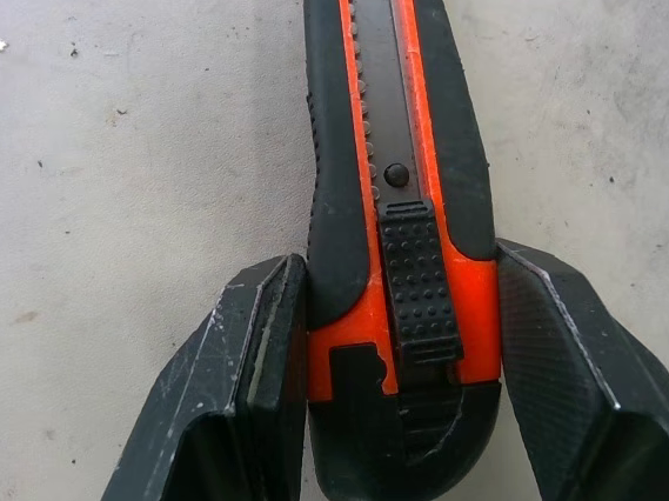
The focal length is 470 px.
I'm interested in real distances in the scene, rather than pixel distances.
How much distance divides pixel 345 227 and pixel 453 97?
0.037 meters

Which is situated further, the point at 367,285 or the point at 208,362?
the point at 367,285

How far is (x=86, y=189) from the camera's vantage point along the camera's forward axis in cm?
10.9

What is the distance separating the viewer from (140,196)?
0.359ft

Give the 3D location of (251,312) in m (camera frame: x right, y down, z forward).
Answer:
(-0.013, 0.009, 0.071)

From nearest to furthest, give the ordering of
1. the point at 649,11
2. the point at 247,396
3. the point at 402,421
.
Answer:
the point at 247,396 → the point at 402,421 → the point at 649,11

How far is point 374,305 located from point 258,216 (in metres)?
0.037

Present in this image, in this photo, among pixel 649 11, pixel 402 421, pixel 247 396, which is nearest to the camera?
pixel 247 396

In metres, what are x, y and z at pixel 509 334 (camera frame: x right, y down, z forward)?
(0.033, 0.016, 0.086)

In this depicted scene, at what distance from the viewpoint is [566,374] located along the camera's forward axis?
6.5 cm

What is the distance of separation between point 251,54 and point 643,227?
11.0 centimetres

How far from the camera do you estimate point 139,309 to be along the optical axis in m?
0.104

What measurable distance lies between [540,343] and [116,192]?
0.313ft

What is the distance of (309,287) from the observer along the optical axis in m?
0.089

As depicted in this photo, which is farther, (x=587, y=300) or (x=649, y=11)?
(x=649, y=11)

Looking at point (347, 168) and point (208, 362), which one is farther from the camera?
point (347, 168)

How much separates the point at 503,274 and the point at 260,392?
0.052m

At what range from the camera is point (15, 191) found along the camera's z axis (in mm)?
109

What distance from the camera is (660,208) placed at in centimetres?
11.9

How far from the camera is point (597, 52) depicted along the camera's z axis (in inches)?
4.97

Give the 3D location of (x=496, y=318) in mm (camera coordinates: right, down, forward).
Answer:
(32, 13, 90)

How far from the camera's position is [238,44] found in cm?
11.7

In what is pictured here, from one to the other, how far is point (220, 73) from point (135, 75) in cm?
2.1
